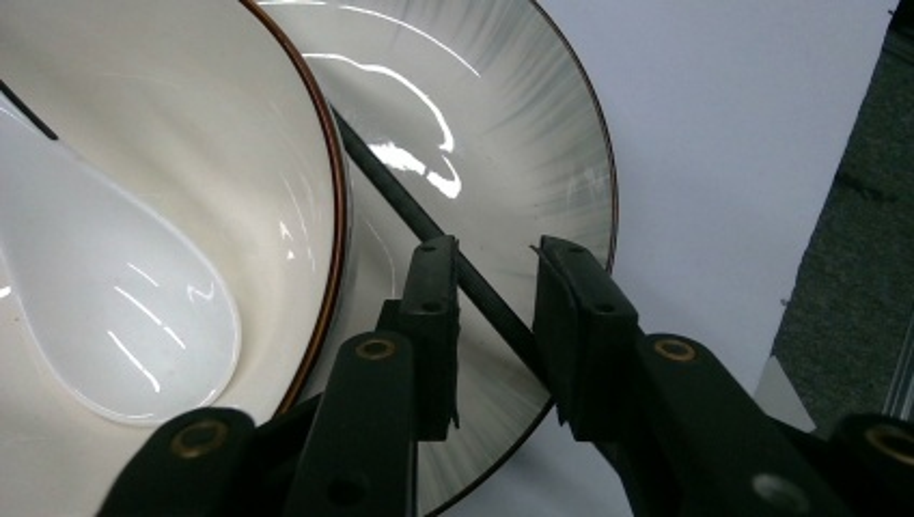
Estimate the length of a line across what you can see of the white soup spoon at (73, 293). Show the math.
Actual size ~ 3.9 cm
Edge pixels: (35, 340), (144, 209)
Size in pixels = sqrt((144 - 35)**2 + (340 - 209)**2) = 170 px
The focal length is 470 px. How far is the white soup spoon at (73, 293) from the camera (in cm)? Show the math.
Depth = focal length * actual size / size in pixels = 470 * 3.9 / 170 = 10.8 cm
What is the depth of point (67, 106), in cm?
11.1
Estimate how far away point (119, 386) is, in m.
0.110
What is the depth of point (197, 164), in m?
0.125
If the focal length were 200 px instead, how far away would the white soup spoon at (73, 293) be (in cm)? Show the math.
Depth = focal length * actual size / size in pixels = 200 * 3.9 / 170 = 4.6 cm
